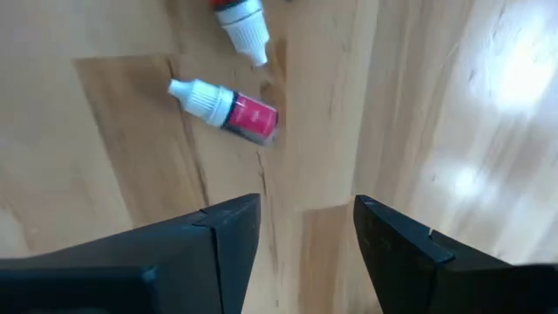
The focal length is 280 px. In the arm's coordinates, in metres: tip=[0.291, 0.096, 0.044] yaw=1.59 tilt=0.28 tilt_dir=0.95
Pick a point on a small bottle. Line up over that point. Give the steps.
Small bottle: pixel (231, 112)
Where the gripper would land: (280, 143)
Error right in the picture ≈ -0.026 m
Error up in the picture ≈ 0.025 m
Picture right, in the arm's axes = (cos(yaw), sin(yaw)) = (cos(1.59), sin(1.59)) = (-0.019, 1.000)
Picture up, in the arm's axes = (-sin(yaw), cos(yaw)) = (-1.000, -0.019)
Move = error right × picture right + error up × picture up = -0.026 × (-0.019, 1.000) + 0.025 × (-1.000, -0.019) = (-0.025, -0.026) m
New position = tip + move = (0.291, 0.096) + (-0.025, -0.026) = (0.266, 0.070) m
Length of the move = √((-0.025)² + (-0.026)²) = 0.036 m
Lined up already (within 0.02 m)? 0.036 ≥ 0.02, so no
